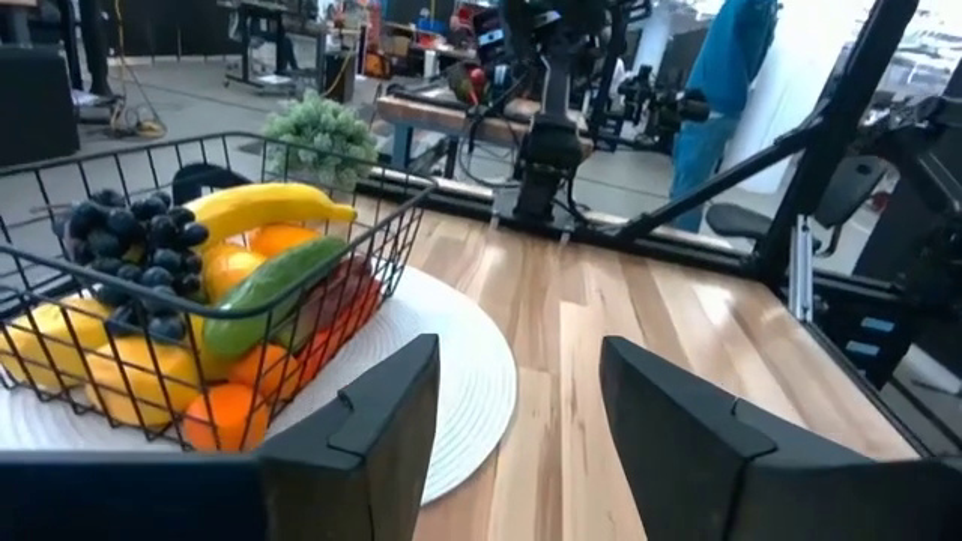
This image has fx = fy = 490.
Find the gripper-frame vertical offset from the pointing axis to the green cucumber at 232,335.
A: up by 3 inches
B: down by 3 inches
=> B
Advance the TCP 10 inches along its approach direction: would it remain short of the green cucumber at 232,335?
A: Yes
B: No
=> B
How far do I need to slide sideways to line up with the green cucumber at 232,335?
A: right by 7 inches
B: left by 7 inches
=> B
